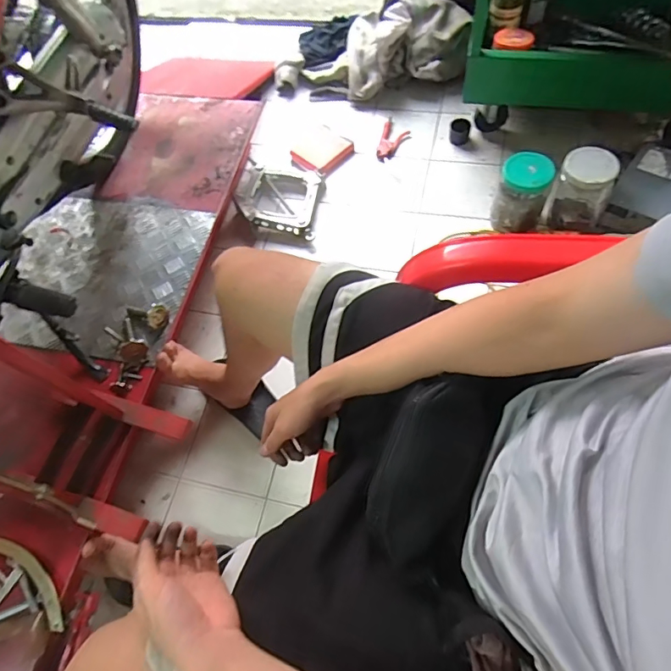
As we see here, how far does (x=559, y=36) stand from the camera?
1.31m

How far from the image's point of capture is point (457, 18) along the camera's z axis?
1331 mm

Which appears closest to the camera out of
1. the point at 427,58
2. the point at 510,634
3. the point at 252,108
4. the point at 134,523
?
the point at 510,634

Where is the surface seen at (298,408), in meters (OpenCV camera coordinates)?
(-0.042, 0.083, 0.532)

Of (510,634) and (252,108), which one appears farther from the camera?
(252,108)

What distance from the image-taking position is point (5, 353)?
0.61 m

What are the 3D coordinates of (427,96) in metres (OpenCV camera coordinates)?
(0.274, -0.714, 1.408)

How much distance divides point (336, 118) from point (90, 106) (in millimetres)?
766

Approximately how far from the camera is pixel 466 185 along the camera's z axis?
4.174 ft

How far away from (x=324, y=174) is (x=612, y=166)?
0.70 meters

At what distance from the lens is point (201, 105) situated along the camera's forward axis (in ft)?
4.08

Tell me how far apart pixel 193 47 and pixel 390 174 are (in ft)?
3.08

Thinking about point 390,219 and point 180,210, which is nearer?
point 180,210

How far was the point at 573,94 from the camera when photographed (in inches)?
46.44

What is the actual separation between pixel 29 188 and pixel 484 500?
0.87 m

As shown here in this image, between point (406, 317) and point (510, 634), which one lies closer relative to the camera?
point (510, 634)

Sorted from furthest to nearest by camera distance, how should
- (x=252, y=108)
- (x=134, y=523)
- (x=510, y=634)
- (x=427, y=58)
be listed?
(x=427, y=58) > (x=252, y=108) > (x=134, y=523) > (x=510, y=634)

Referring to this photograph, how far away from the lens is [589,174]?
3.338 feet

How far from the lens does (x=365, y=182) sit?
51.44 inches

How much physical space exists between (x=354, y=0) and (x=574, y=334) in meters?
1.82

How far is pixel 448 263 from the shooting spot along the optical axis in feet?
1.77

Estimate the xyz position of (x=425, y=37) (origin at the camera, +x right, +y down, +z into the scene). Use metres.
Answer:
(0.258, -0.851, 1.348)

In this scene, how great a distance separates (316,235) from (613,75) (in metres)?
0.78
